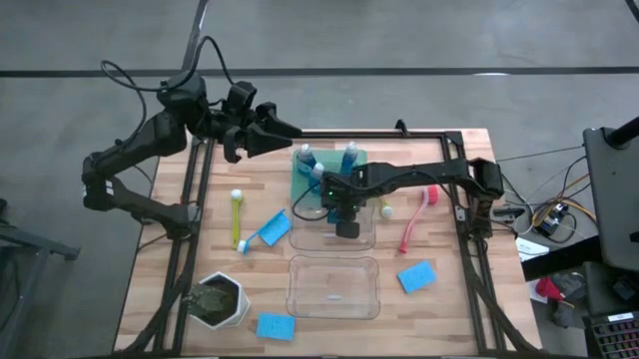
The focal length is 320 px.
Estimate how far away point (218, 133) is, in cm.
57.5
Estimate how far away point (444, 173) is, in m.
0.675
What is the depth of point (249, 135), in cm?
52.6
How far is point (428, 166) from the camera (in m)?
0.695
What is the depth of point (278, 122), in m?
0.598
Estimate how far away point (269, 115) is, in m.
0.599
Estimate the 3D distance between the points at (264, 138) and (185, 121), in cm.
14.3
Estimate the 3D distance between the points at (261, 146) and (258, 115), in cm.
10.7
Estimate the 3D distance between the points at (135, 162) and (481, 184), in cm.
71.5
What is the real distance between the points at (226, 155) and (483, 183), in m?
0.536
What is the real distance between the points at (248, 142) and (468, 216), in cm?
68.0
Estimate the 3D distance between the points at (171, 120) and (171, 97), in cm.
6.5
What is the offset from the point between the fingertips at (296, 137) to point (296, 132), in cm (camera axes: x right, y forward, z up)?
-0.2, 2.2, 1.2
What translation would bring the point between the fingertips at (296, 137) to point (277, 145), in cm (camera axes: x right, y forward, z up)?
-3.1, -2.3, -1.7
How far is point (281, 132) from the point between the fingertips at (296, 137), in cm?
4.7
